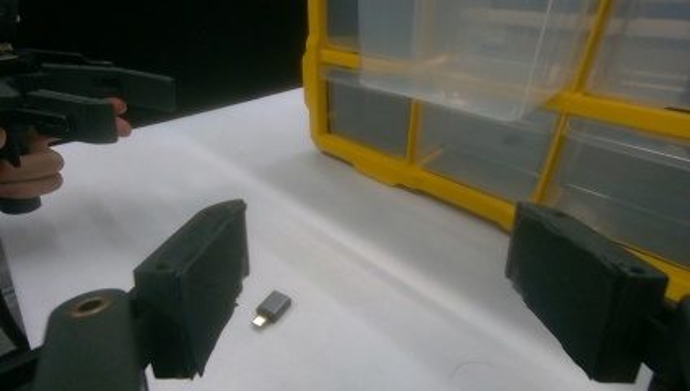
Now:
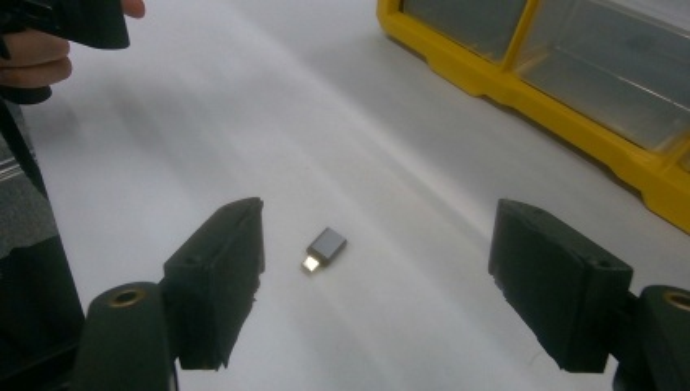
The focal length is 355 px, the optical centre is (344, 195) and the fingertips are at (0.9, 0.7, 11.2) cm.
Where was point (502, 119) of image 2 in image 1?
[415, 200]
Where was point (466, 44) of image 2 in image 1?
[380, 150]
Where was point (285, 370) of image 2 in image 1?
out of view
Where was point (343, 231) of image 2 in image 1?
[288, 292]
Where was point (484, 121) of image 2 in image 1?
[401, 203]
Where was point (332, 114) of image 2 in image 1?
[279, 209]
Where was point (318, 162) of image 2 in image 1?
[266, 244]
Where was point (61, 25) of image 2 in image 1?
[70, 128]
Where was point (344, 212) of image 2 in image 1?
[288, 279]
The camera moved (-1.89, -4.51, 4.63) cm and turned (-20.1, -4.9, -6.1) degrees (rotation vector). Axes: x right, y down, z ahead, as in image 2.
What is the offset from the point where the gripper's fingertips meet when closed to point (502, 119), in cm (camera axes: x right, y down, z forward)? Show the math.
Match in image 1: (415, 200)
Lens distortion: small
Corrected for the turn = (415, 200) rotated by (20.1, 4.9, 6.1) degrees = (458, 80)
Disparity in x = 458 - 502 = -44 px
Pixels from centre = 458 - 344 = 114 px
Depth = (focal length * move right - pixels from centre * move ahead) / disparity = (355 * (-1.89) - 114 * 4.63) / (-44) = (-670.95 - 527.82) / (-44) = -1198.77 / (-44) = 27.2 cm
Right of the camera = (x - centre x) * depth / focal length = (502 - 344) * 27.2 / 355 = 12.1 cm
Down from the camera = (y - centre y) * depth / focal length = (119 - 195) * 27.2 / 355 = -5.8 cm
Offset = (right, down, depth) - fingertips = (12.1, -5.8, 27.2) - (0.9, 0.7, 11.2) = (11.2, -6.5, 16.0) cm
Between the fingers? no
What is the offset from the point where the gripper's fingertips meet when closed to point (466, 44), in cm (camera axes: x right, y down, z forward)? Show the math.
Match in image 1: (380, 150)
Lens distortion: small
Corrected for the turn = (380, 150) rotated by (20.1, 4.9, 6.1) degrees = (430, 17)
Disparity in x = 430 - 466 = -36 px
Pixels from centre = 430 - 344 = 86 px
Depth = (focal length * move right - pixels from centre * move ahead) / disparity = (355 * (-1.89) - 86 * 4.63) / (-36) = (-670.95 - 398.18) / (-36) = -1069.13 / (-36) = 29.7 cm
Right of the camera = (x - centre x) * depth / focal length = (466 - 344) * 29.7 / 355 = 10.2 cm
Down from the camera = (y - centre y) * depth / focal length = (44 - 195) * 29.7 / 355 = -12.6 cm
Offset = (right, down, depth) - fingertips = (10.2, -12.6, 29.7) - (0.9, 0.7, 11.2) = (9.3, -13.3, 18.5) cm
Between the fingers? no
